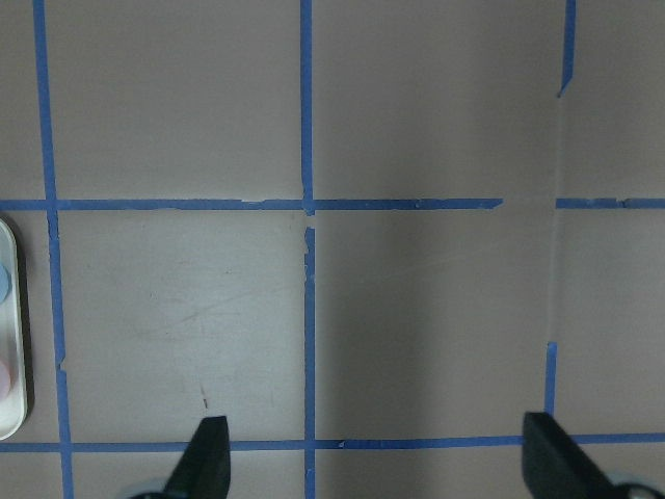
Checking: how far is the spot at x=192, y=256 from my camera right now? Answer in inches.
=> 18.1 in
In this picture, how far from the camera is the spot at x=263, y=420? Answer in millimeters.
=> 479 mm
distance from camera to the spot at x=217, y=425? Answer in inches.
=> 5.4 in
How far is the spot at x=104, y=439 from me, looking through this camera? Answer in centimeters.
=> 47.6 cm
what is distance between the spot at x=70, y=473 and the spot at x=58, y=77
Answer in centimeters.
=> 38.2 cm
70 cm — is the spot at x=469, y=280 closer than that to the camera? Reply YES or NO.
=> YES
